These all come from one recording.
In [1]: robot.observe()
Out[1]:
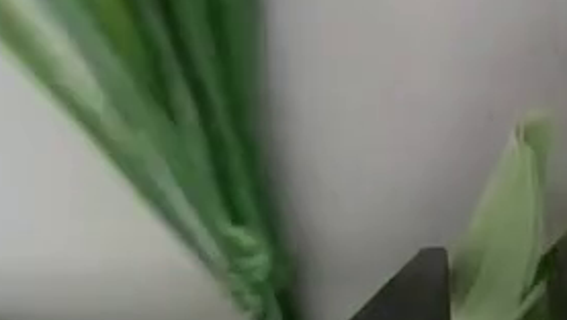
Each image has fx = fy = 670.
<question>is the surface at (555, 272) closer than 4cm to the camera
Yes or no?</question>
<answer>no</answer>
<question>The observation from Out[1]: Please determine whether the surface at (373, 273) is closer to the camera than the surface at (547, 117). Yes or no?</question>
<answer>no</answer>
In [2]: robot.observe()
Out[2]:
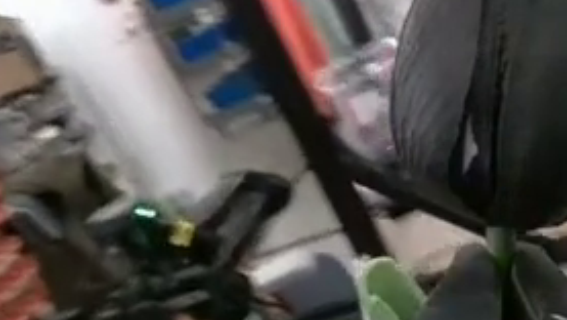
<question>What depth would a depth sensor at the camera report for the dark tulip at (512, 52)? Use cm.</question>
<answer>8.9cm.</answer>
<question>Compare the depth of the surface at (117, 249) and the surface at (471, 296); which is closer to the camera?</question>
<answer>The surface at (471, 296) is closest.</answer>
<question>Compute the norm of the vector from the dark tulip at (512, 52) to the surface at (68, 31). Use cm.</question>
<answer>~481.2cm</answer>
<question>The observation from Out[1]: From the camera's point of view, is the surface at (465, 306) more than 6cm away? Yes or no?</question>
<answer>yes</answer>
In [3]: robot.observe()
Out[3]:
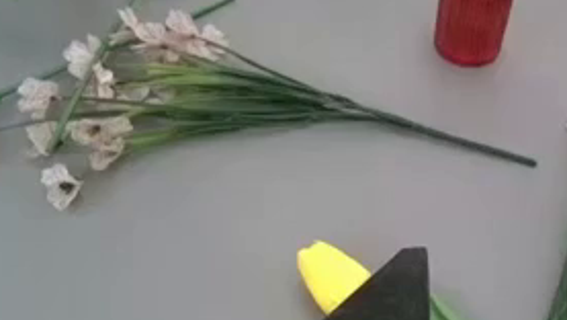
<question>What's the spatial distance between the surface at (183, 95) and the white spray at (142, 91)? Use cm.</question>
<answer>The distance is about 2.6cm.</answer>
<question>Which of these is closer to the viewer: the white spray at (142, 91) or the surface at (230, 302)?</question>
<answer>The nearer one is the surface at (230, 302).</answer>
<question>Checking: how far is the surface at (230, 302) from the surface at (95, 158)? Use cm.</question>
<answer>Somewhere around 13.2cm.</answer>
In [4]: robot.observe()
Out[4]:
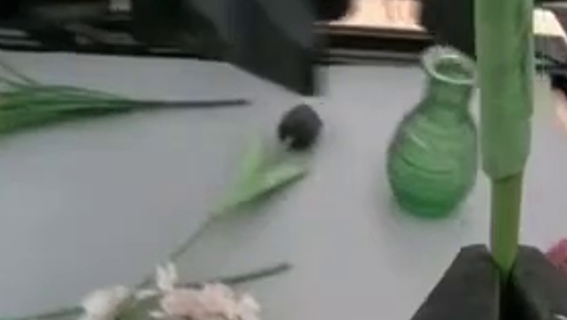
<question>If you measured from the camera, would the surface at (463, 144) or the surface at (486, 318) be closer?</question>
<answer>That's the surface at (486, 318).</answer>
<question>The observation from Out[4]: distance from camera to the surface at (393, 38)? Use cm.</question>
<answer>The depth is 73.8cm.</answer>
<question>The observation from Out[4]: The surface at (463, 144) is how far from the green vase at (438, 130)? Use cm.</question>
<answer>My estimate is 2.3cm.</answer>
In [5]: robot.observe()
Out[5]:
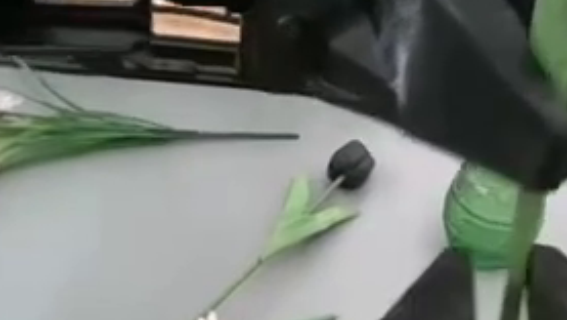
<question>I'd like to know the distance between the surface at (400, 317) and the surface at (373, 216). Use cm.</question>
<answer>I'd say 45.9cm.</answer>
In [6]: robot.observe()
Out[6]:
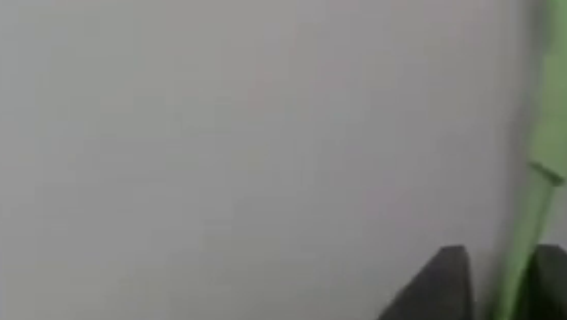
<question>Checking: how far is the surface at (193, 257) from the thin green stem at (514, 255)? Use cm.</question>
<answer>My estimate is 5.4cm.</answer>
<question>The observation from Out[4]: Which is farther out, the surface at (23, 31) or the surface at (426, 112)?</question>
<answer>The surface at (23, 31) is further away.</answer>
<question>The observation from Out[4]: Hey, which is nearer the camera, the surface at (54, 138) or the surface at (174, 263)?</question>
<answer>The surface at (174, 263) is the nearer one.</answer>
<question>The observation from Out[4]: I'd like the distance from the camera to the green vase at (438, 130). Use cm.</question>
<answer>It's about 49.0cm away.</answer>
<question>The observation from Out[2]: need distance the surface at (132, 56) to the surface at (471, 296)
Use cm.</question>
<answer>Looks like 503.6cm.</answer>
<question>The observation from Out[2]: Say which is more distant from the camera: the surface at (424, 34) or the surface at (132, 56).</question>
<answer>The surface at (132, 56), it's more distant.</answer>
